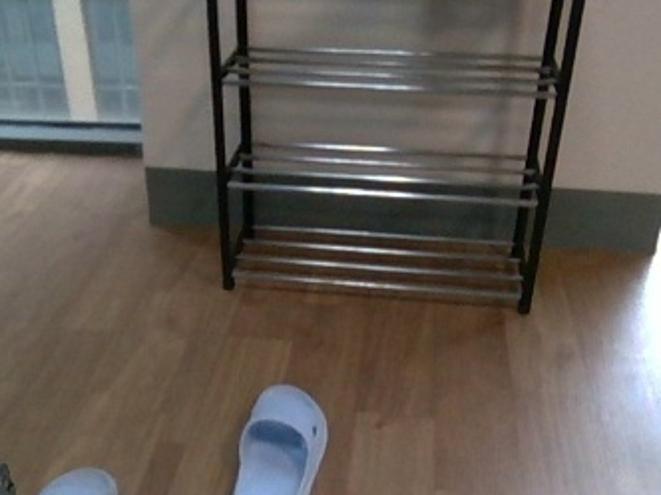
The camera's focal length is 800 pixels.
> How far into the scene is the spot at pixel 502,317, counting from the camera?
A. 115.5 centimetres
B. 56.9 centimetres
A
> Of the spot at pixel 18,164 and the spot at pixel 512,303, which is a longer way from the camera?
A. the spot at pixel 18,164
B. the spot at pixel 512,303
A
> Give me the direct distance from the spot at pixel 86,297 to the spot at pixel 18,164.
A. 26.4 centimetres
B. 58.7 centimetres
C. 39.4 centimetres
B
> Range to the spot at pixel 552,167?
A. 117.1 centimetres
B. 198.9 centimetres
A
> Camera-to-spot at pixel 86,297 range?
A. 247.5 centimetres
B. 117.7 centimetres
B
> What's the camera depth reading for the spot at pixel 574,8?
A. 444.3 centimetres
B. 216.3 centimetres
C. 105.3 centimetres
C
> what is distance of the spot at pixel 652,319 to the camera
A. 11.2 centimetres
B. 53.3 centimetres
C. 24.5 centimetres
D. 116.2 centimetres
D
